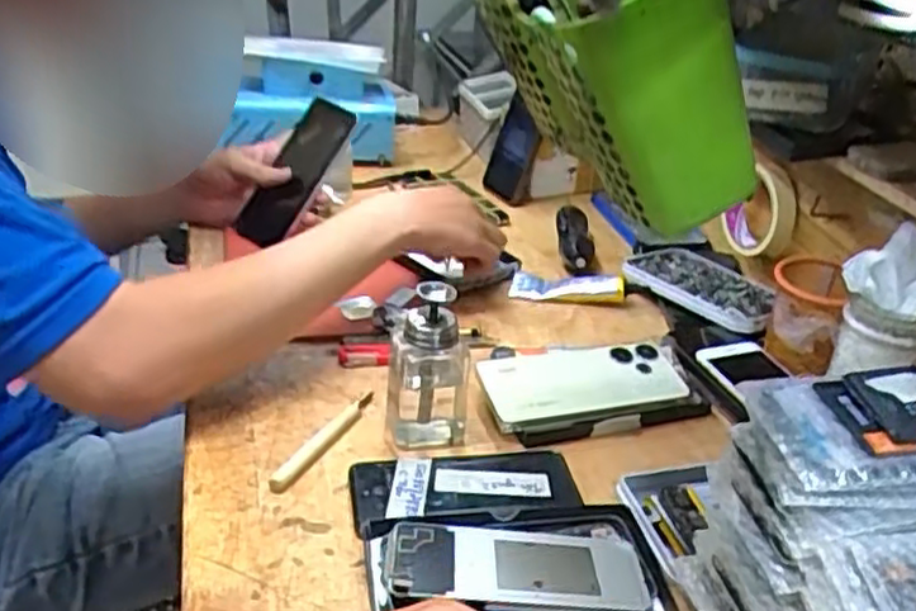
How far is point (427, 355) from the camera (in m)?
0.628
